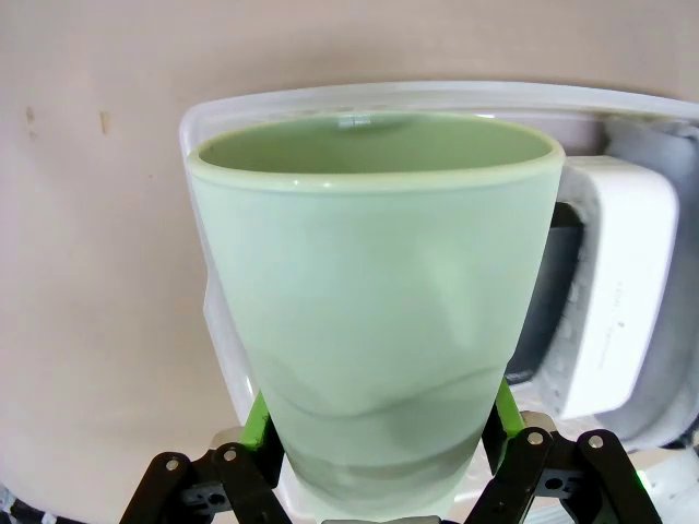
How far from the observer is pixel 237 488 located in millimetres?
81

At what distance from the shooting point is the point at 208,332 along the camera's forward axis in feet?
0.77

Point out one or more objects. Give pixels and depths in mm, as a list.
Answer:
- cup [371, 317]: 68 mm

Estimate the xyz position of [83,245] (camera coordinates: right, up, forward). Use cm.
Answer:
(-16.4, 1.4, 20.6)

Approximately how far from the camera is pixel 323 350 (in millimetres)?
74

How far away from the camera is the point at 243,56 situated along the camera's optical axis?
0.569 feet

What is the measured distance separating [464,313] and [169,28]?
7.82 inches

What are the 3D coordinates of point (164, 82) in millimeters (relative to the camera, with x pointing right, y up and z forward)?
(-97, 97, 175)

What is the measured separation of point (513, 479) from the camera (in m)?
0.08

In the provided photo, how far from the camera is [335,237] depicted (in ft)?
0.20

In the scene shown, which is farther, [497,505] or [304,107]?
[304,107]

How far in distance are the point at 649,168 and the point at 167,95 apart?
246 mm

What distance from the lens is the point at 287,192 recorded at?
0.06 m

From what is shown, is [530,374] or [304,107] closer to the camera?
[304,107]

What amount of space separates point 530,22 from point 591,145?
80 mm

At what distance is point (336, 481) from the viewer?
0.10 m

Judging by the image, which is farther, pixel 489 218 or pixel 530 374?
pixel 530 374

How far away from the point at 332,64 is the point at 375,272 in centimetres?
15.3
